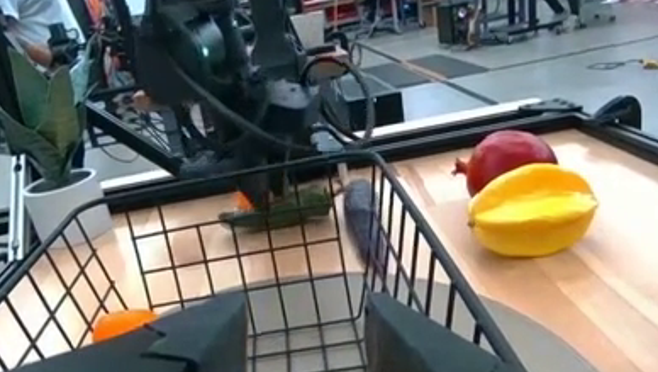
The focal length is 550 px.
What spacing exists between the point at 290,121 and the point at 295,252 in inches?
5.11

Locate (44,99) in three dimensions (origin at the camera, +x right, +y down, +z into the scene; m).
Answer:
(-0.327, -0.100, 0.604)

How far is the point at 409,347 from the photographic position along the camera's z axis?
0.256 feet

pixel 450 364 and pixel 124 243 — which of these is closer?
pixel 450 364

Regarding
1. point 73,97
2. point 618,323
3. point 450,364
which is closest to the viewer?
point 450,364

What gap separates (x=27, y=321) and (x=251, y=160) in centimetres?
27.0

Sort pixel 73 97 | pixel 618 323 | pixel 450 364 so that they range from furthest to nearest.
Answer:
pixel 73 97, pixel 618 323, pixel 450 364

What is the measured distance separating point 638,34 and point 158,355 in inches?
176.19

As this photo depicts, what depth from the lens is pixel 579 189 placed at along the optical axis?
0.468 meters

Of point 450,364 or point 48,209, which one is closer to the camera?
point 450,364

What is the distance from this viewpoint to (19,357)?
0.440 meters

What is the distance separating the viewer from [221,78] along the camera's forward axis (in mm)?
496

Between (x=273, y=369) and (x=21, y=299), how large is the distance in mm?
330

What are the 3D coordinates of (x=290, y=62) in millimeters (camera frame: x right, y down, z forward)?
(-39, -120, 545)

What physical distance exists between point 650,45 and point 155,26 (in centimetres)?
393.4

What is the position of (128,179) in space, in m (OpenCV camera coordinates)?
(-0.316, -0.011, 0.835)

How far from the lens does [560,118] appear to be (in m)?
0.774

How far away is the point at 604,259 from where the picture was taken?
0.461 meters

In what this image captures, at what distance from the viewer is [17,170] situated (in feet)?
2.240

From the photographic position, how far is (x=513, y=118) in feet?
2.702

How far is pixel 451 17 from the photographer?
408.4 cm

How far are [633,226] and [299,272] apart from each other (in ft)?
0.948
